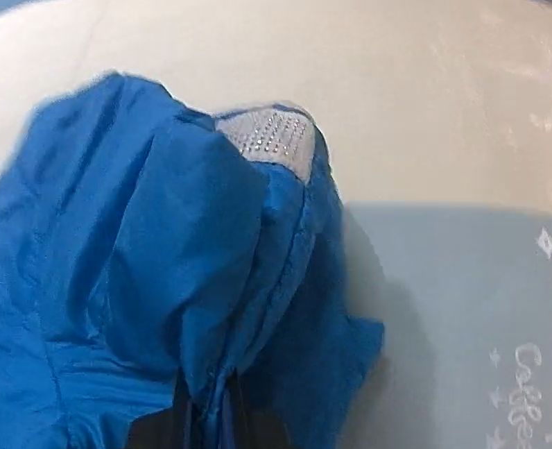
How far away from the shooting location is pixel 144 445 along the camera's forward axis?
0.255 feet

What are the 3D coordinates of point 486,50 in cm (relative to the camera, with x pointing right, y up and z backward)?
(23.4, 19.3, -39.6)

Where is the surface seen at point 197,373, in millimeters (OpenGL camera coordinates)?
(-19, -38, -102)

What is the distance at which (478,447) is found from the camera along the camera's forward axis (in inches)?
9.05

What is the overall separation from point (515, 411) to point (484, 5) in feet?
1.507

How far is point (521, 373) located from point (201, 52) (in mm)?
384

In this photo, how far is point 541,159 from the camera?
33.2 cm

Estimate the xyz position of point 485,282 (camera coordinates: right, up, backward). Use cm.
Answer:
(15.4, -3.7, -28.2)

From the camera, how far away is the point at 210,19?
409 mm

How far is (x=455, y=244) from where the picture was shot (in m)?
0.295

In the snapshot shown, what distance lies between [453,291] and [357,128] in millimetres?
148

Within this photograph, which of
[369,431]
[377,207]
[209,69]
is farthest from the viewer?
[209,69]

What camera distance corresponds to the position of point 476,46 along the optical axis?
39.8cm

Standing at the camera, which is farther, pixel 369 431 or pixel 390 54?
pixel 390 54

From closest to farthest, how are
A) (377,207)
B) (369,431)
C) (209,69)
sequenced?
(369,431), (377,207), (209,69)

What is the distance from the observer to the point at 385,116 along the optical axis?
0.346m

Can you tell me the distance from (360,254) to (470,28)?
323mm

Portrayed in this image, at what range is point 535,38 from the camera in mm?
417

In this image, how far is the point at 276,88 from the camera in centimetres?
36.0

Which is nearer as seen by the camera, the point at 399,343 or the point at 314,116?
the point at 399,343

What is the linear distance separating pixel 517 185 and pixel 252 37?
278 mm

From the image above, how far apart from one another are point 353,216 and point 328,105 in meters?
0.106

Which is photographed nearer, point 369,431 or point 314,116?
point 369,431
